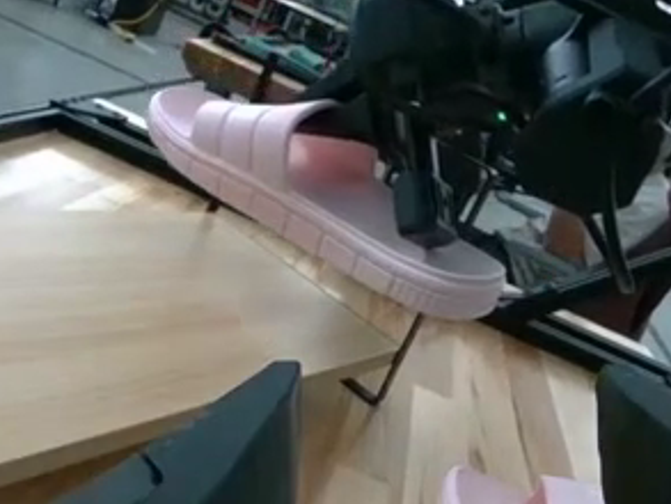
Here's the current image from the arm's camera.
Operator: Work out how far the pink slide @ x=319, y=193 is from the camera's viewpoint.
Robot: About 41.4 cm.
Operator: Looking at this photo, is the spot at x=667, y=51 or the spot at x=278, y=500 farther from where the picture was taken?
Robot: The spot at x=667, y=51.
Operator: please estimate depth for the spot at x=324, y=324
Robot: About 48.9 cm.
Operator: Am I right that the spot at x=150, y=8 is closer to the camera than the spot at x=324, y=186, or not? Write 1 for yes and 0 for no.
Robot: 0
